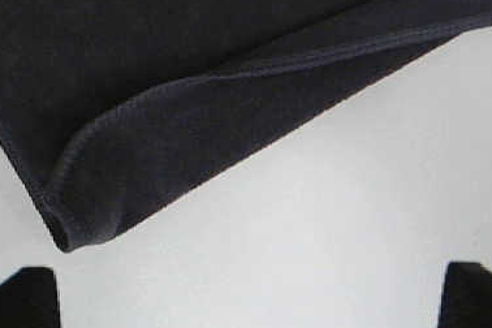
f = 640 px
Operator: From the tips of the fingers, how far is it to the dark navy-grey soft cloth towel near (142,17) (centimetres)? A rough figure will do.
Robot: 18 cm.
